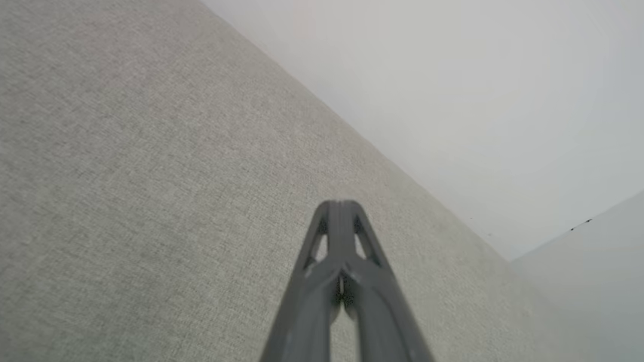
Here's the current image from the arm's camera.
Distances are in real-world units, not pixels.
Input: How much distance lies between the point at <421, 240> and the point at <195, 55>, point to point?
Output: 0.276 m
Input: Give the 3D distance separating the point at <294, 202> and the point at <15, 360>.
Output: 0.172 m
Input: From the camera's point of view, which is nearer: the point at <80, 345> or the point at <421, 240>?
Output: the point at <80, 345>
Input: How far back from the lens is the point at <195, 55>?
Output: 0.321 m
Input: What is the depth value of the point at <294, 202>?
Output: 0.277 m
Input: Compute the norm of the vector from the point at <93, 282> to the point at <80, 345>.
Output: 0.026 m
